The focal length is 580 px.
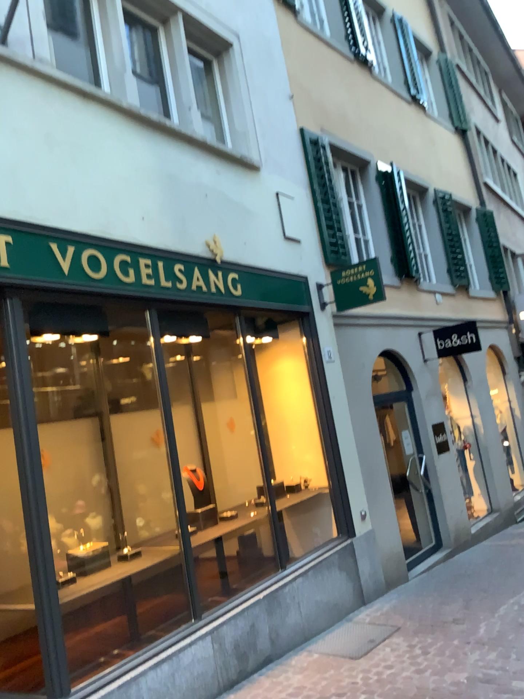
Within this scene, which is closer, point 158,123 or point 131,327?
point 131,327

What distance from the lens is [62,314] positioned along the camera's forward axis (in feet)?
12.2

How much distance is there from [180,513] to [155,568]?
17.8 inches

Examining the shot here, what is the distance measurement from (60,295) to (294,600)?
3111 mm

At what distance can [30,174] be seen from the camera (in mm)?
3543

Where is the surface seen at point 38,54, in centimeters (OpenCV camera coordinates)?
(-146, -188, 382)

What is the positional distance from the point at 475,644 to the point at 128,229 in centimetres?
386

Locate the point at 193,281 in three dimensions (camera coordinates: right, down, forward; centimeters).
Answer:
(-53, -48, 466)

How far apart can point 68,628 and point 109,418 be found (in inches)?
58.5

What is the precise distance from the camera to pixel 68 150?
12.6 feet

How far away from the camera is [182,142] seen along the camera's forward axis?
16.1 ft

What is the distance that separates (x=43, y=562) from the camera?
10.3 feet

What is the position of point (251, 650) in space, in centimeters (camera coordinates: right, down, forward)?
(-7, 225, 428)

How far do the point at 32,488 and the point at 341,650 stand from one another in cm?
273

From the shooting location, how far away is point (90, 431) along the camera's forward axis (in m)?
4.50

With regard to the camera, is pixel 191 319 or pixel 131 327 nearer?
pixel 131 327

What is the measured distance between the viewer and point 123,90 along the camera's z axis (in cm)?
447

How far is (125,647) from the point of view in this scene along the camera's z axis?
3.92 metres

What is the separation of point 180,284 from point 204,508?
1832 millimetres

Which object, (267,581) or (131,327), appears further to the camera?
(267,581)

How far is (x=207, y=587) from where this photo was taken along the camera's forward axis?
4.47m
